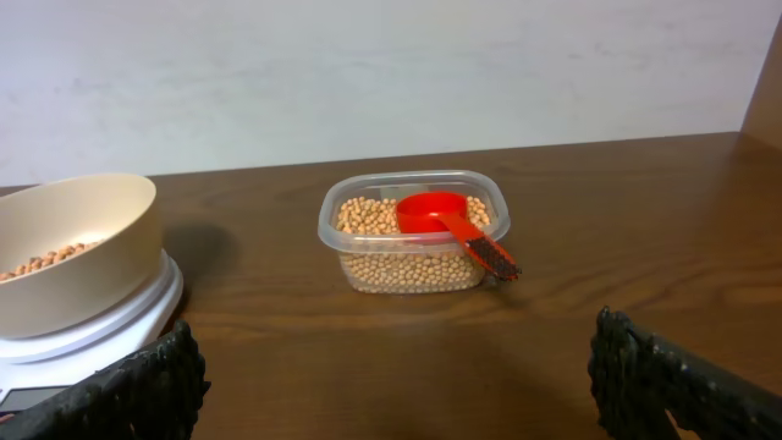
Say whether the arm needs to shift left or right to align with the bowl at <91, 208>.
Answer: left
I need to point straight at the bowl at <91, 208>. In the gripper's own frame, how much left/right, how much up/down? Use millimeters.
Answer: left 284mm / down 76mm
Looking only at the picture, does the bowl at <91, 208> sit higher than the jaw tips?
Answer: yes
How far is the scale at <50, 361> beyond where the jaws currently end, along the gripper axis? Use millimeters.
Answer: 142mm
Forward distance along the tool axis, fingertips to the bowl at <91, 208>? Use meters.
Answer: 0.270m
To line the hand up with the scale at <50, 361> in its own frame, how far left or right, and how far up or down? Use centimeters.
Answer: left 24.5cm / down 14.1cm
